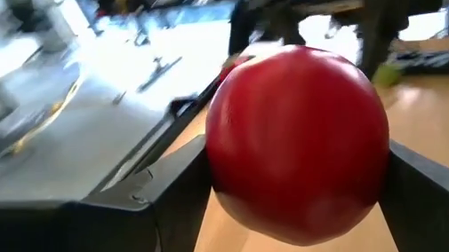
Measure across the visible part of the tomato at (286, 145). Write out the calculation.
Actual size ~ 5.8 cm
Edge pixels: (206, 145), (388, 145)
Size in pixels = 388 - 206 = 182 px
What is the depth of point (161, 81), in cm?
323.1
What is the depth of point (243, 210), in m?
0.090
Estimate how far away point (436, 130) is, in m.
0.455
